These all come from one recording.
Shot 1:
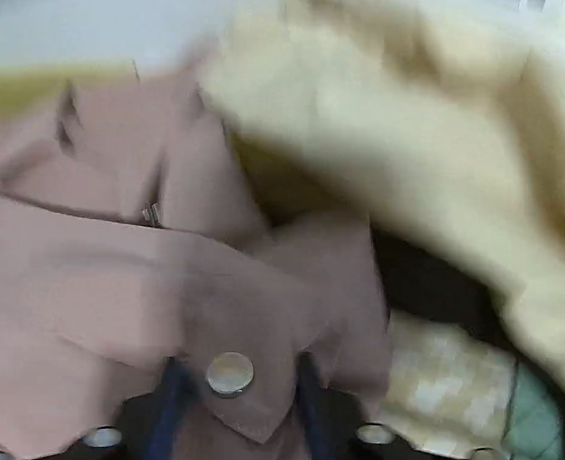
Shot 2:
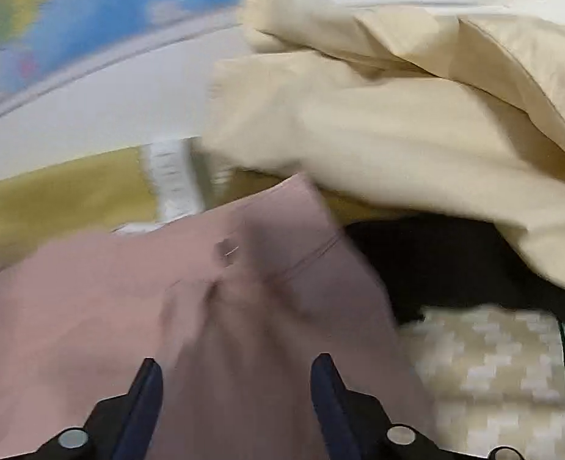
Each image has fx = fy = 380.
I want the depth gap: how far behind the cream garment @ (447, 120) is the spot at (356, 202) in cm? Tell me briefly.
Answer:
The spot at (356, 202) is 3.4 cm farther back.
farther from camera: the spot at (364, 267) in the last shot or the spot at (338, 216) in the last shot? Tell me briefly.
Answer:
The spot at (338, 216) in the last shot is further away.
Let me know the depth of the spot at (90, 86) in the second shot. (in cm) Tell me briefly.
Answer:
I'd estimate 32.5 cm.
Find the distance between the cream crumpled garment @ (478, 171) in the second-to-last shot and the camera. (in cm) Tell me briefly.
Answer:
Estimated at 15.4 cm.
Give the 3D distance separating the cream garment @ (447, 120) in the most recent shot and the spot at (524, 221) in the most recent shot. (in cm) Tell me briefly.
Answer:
Approximately 5.3 cm.
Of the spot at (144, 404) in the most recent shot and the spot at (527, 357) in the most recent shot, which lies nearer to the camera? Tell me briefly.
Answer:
Should be the spot at (144, 404) in the most recent shot.
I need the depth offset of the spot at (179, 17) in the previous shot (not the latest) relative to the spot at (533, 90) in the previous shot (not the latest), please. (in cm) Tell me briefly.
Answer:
14.6 cm behind.
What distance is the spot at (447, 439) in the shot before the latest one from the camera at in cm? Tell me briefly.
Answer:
Its depth is about 16.8 cm.
